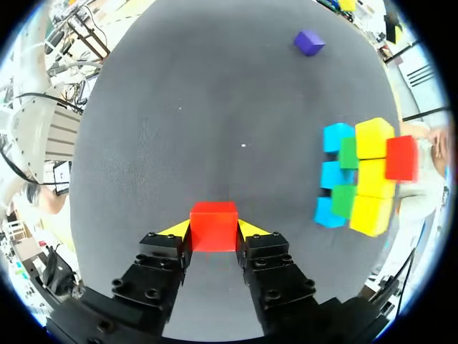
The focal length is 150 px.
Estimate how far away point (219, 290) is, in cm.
13.8
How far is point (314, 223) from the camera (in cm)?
14.2
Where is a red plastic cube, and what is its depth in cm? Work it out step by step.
Position in the image: (213, 218)
Opposite edges: (190, 227), (237, 227)
Span in pixels = 237 - 190 = 47 px
Real span ≈ 2.8 cm
Depth = focal length * real span / span in pixels = 150 * 2.8 / 47 = 8.9 cm
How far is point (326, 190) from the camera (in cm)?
14.3
